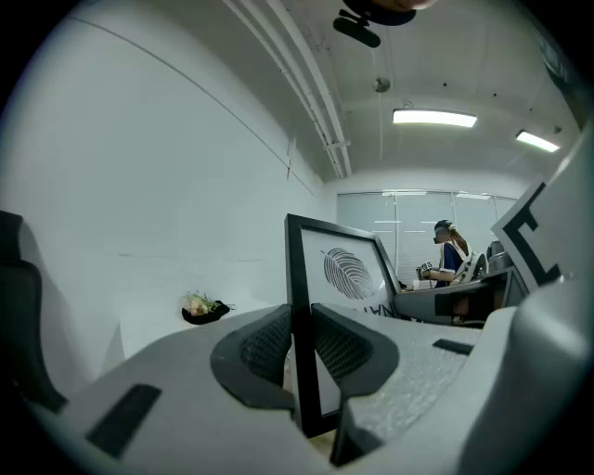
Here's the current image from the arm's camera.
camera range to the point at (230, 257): 96.2 centimeters
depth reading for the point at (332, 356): 7.7 centimeters
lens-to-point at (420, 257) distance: 188.2 centimeters
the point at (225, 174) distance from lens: 88.3 centimeters
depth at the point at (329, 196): 271.5 centimeters
